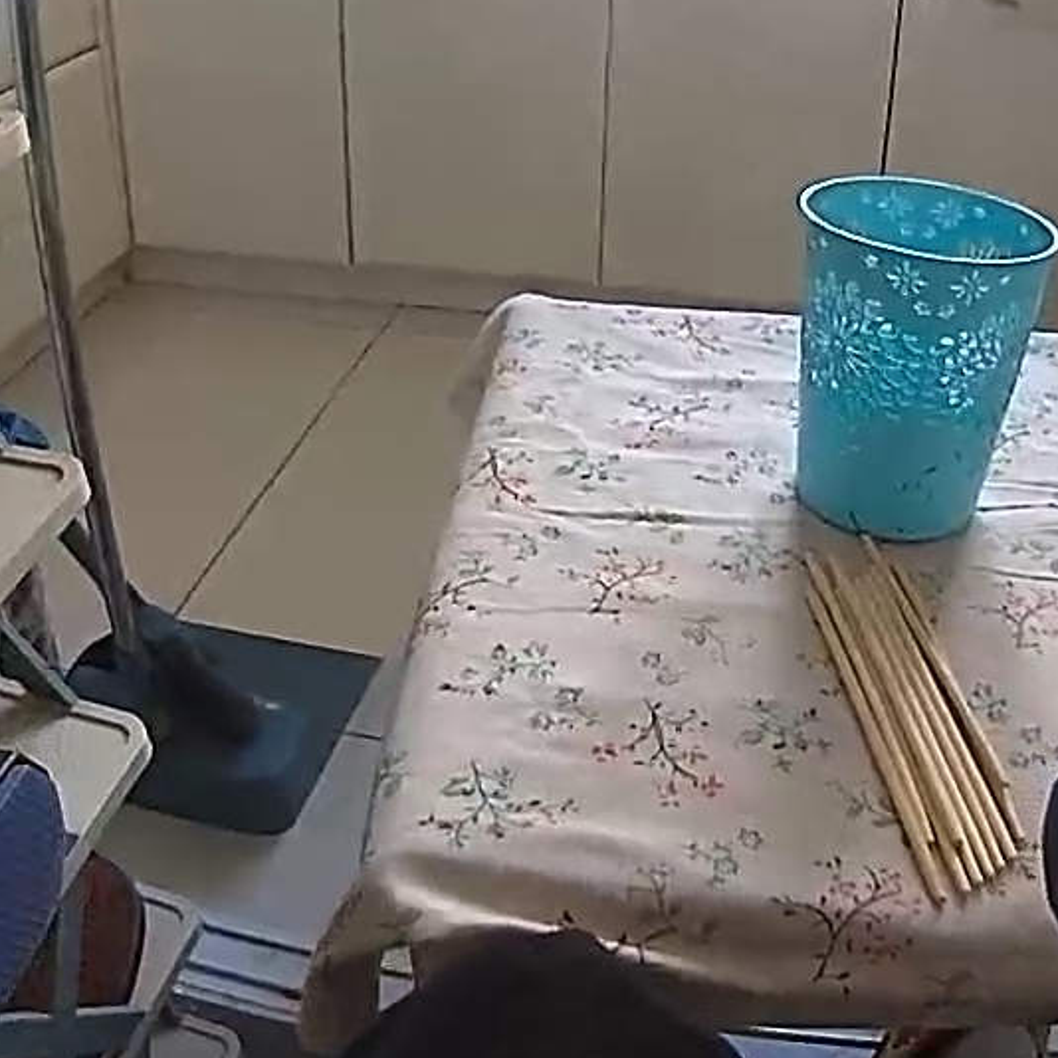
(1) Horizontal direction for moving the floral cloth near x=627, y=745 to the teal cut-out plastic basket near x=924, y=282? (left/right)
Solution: Right.
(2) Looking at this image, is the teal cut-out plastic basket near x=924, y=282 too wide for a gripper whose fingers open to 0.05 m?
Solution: Yep.
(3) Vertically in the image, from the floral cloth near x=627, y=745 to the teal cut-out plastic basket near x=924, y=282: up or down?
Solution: Up.
